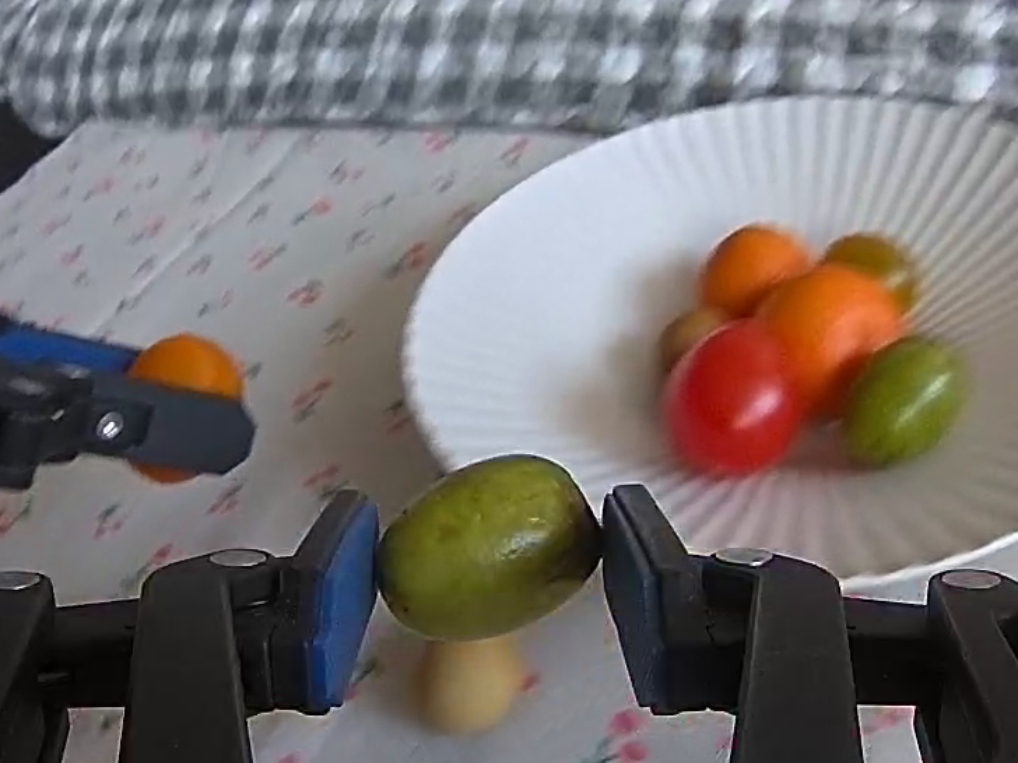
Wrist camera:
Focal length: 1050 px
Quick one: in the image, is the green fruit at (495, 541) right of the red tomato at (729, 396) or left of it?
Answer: left
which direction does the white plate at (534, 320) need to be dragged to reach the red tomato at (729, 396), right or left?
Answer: right
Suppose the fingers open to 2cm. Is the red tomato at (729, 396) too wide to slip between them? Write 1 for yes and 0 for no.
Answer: 1
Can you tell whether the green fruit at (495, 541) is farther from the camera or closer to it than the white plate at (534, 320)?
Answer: closer
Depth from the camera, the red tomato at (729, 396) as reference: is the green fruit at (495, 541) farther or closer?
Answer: closer
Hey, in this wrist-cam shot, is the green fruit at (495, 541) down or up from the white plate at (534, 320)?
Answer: down
